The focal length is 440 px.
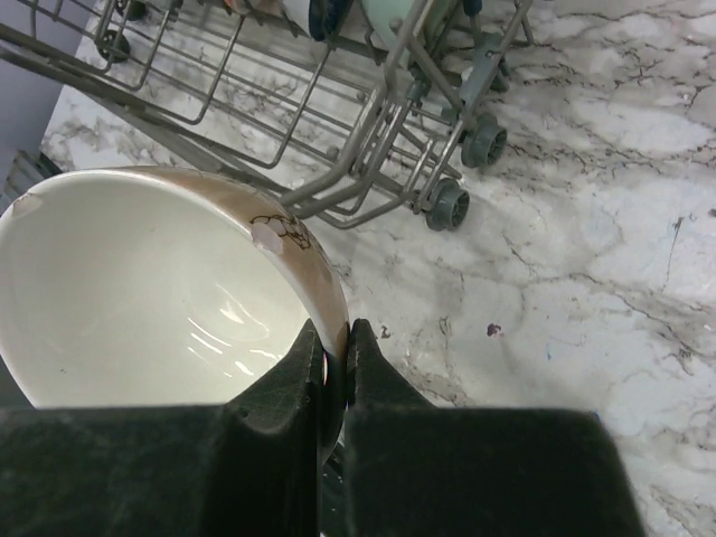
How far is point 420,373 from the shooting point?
1.029 ft

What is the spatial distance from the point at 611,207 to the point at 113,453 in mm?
292

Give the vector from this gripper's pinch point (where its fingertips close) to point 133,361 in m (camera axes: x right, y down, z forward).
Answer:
(-0.080, 0.015, 0.016)

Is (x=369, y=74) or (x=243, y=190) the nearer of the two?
(x=243, y=190)

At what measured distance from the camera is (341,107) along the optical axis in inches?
14.41

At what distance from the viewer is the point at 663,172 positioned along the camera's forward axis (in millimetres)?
251

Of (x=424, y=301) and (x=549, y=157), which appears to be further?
(x=424, y=301)

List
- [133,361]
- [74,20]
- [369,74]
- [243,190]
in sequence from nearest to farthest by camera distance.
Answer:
[243,190] < [133,361] < [369,74] < [74,20]

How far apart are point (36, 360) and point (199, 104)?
375 millimetres

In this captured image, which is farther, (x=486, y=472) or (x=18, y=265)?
(x=18, y=265)

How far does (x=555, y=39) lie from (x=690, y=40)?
0.245 ft

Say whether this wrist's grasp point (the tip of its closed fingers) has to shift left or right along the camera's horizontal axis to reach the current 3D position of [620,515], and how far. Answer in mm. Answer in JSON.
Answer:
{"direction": "right", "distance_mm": 23}

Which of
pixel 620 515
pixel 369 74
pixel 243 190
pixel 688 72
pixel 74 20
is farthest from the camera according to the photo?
pixel 74 20

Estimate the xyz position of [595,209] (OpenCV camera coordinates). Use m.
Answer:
(0.144, -0.038, 0.267)

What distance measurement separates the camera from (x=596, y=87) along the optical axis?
0.272m

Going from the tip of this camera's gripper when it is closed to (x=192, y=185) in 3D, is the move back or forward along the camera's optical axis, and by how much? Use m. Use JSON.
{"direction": "back", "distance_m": 0.038}

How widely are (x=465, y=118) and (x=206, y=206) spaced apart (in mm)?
172

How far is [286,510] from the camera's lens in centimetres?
6.4

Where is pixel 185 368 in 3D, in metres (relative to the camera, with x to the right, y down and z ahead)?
(-0.069, 0.038, 0.170)

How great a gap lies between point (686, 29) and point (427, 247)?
0.199 m

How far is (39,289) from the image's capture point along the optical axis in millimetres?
141

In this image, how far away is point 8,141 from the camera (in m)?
0.626

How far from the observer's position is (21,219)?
0.392ft

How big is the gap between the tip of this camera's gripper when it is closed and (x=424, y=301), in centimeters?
17.5

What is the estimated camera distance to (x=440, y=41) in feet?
1.027

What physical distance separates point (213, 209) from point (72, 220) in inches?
2.18

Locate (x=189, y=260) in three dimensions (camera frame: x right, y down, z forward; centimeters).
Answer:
(-6.3, -0.4, 16.0)
